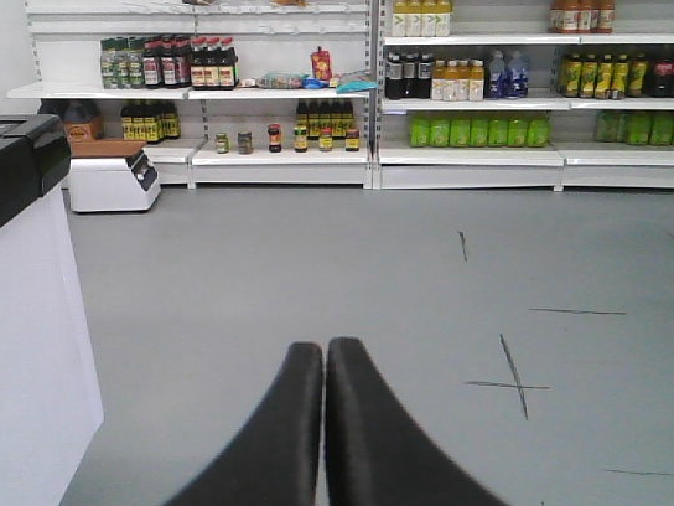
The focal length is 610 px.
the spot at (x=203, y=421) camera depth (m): 1.5
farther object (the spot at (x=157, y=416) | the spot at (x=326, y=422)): spot at (x=157, y=416)
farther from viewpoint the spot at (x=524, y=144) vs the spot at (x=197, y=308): spot at (x=524, y=144)
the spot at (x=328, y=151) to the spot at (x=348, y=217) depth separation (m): 0.4
